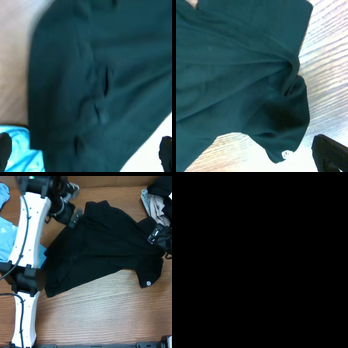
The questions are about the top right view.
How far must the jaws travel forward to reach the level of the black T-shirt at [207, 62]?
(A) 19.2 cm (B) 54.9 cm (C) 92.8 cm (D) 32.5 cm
(A)
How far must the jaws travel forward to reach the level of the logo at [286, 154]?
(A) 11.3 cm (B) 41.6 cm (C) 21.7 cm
(A)
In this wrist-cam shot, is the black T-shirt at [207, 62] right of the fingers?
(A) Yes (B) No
(B)
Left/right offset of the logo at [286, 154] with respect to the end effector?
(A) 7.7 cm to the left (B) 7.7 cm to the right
(B)
